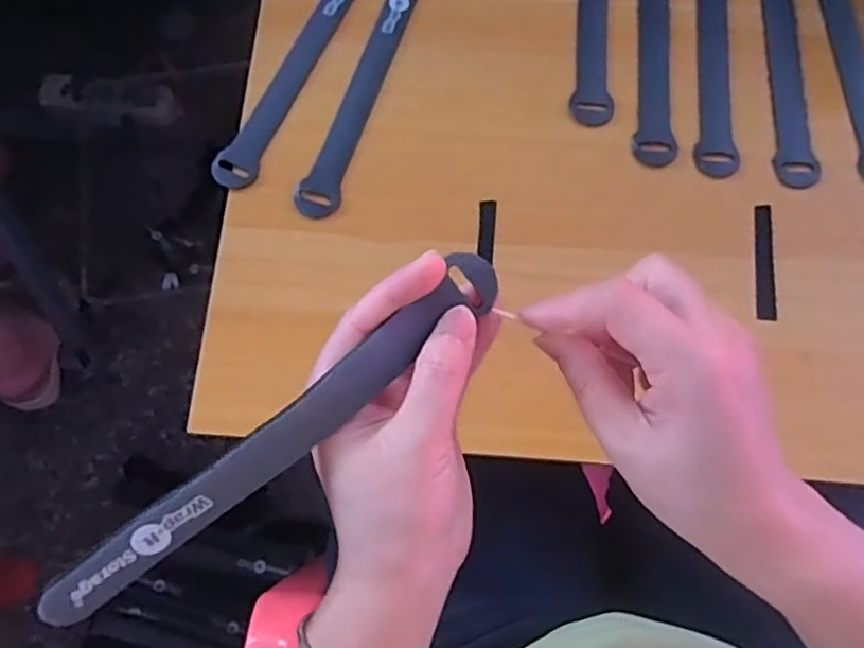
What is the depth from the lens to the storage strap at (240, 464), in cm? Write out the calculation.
Opposite edges: (54, 626), (491, 264)
Actual size parallel to the image plane ≈ 21.1 cm
Size in the image = √((491 − 54)² + (626 − 264)²) = 567 px
Focal length ≈ 670 px
Distance = focal length × actual size / size in the image = 670 × 21.1 / 567 = 24.9 cm
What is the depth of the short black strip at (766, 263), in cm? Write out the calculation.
Opposite edges: (763, 204), (766, 322)
Actual size parallel to the image plane ≈ 6.6 cm
Size in the image = √((766 − 763)² + (322 − 204)²) = 118 px
Distance = focal length × actual size / size in the image = 670 × 6.6 / 118 = 37.5 cm
